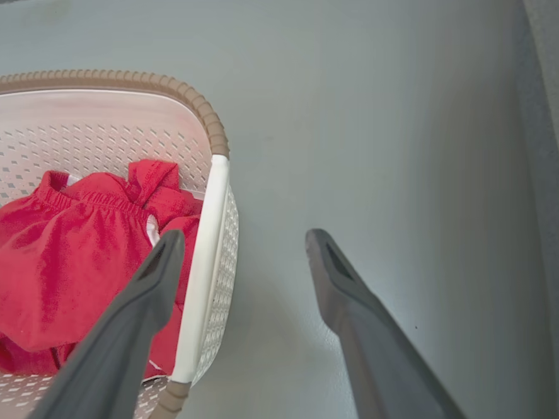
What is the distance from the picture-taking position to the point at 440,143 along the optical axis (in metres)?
0.295

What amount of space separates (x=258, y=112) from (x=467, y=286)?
23.8 cm

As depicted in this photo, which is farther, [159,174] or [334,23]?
[334,23]

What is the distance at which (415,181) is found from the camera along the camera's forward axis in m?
0.287

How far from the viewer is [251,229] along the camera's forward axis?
284 millimetres

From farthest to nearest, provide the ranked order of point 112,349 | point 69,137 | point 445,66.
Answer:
point 445,66 → point 69,137 → point 112,349

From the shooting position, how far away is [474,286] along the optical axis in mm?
254

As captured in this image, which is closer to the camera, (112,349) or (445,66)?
(112,349)

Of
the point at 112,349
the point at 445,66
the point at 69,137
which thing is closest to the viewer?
the point at 112,349

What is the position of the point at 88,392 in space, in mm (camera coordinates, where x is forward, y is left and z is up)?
(54, 37, -36)

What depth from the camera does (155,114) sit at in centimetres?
21.1

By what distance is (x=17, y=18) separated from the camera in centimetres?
41.0

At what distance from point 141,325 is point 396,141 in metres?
0.283

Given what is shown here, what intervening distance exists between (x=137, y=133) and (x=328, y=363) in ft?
0.774

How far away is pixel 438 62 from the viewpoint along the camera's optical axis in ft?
1.059

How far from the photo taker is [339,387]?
243 mm

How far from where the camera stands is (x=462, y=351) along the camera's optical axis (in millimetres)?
241

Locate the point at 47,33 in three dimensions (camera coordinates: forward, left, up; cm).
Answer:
(39.2, 32.9, 25.4)

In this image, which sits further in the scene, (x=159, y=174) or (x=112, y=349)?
(x=159, y=174)

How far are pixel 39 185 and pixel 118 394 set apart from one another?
0.877 ft

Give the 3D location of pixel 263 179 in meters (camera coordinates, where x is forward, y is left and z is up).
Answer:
(0.298, 0.014, 0.029)

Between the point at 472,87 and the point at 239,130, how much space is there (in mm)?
222

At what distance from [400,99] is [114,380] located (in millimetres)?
326
